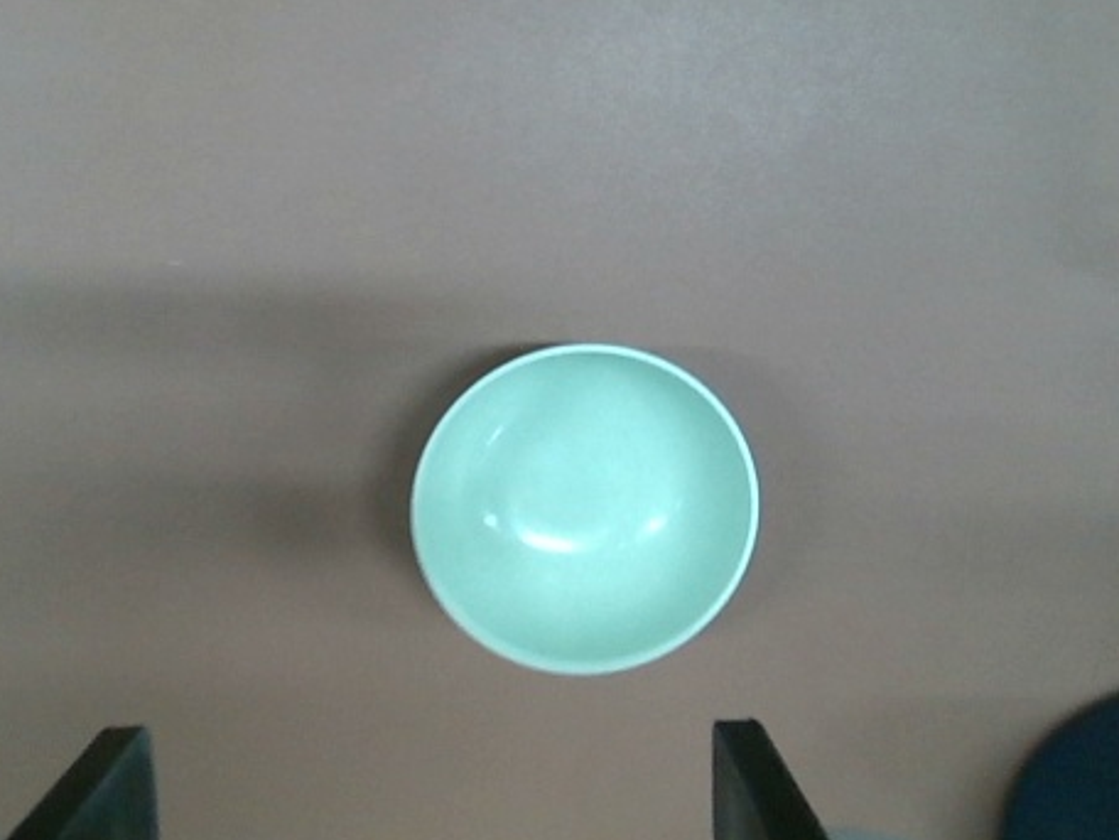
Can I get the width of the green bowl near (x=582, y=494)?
138 mm

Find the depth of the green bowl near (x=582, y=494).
411 mm

